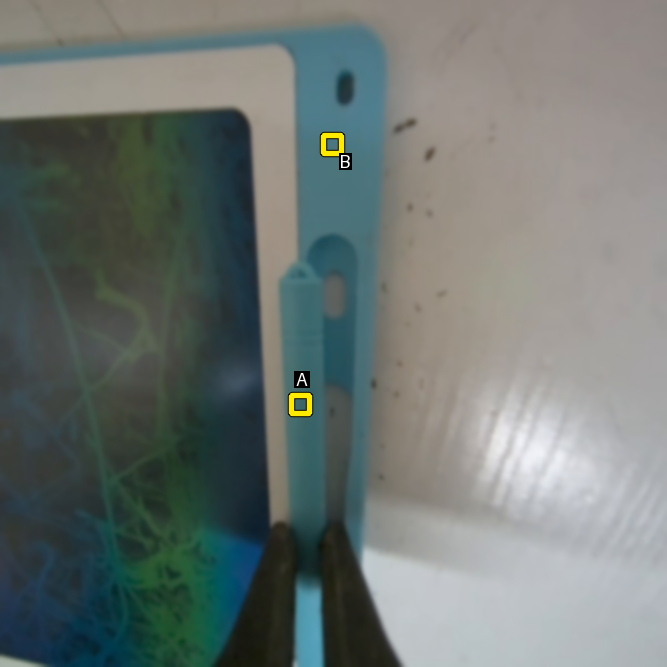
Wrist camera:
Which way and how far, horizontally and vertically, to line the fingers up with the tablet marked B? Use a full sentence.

Depth aside, aligning with the tablet marked B needs a move of 0.004 m right and 0.086 m up.

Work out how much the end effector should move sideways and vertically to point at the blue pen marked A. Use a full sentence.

Getting the TCP in line with the blue pen marked A takes 0.002 m left and 0.037 m up.

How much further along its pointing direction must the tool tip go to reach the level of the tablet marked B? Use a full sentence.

Ignoring sideways offset, the tablet marked B is ahead of the fingertips along the approach axis by 0.016 m.

